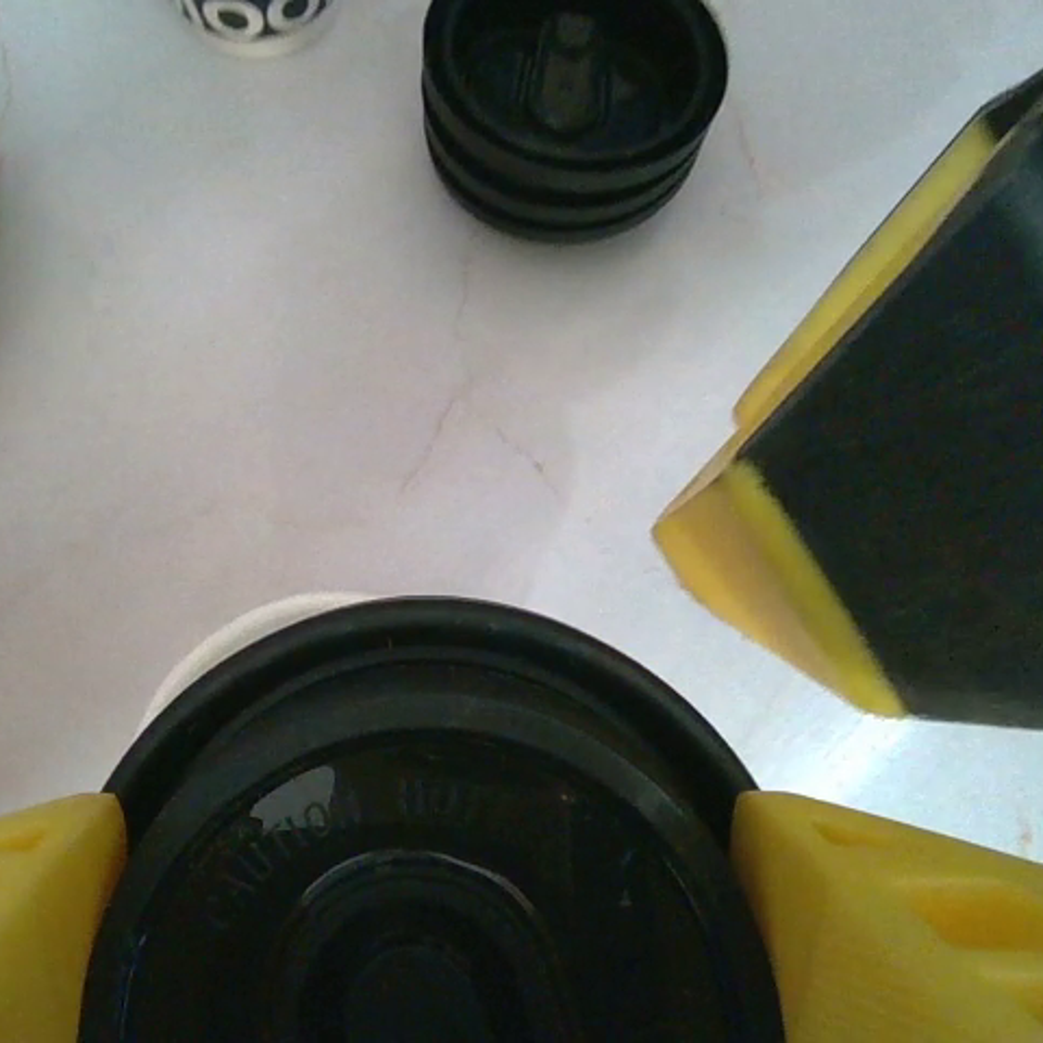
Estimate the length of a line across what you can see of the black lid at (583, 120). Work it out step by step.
Actual span ≈ 8.3 cm
Edges: (426, 120), (711, 120)
Span in the image = 711 − 426 = 285 px
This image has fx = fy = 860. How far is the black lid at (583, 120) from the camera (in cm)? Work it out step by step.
Distance = focal length × actual span / span in the image = 860 × 8.3 / 285 = 25.0 cm
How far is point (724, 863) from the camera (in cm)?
8.1
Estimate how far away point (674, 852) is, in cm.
8.0
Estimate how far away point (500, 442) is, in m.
0.276
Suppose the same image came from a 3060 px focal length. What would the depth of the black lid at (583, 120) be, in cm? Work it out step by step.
Distance = focal length × actual span / span in the image = 3060 × 8.3 / 285 = 89.1 cm
